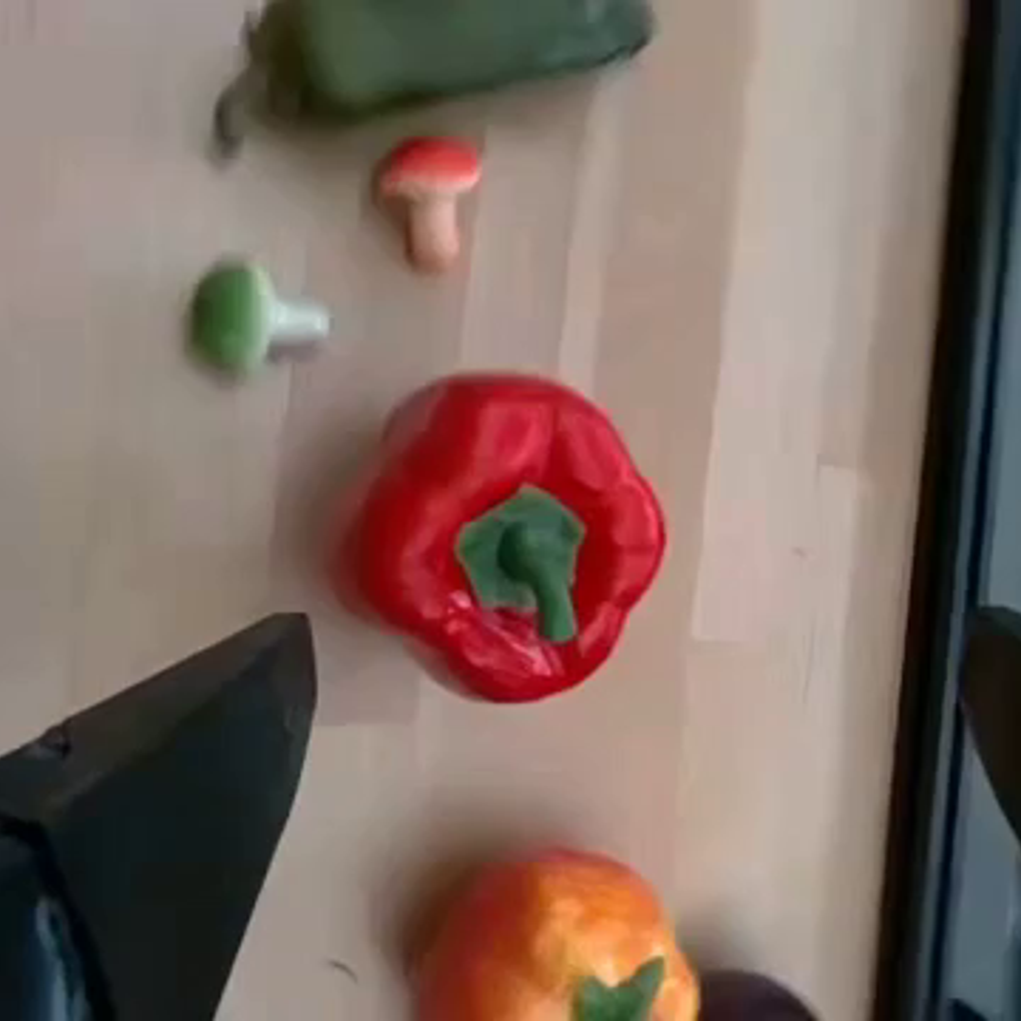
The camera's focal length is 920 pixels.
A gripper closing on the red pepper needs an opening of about 72 mm.
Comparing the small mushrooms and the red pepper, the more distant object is the small mushrooms.
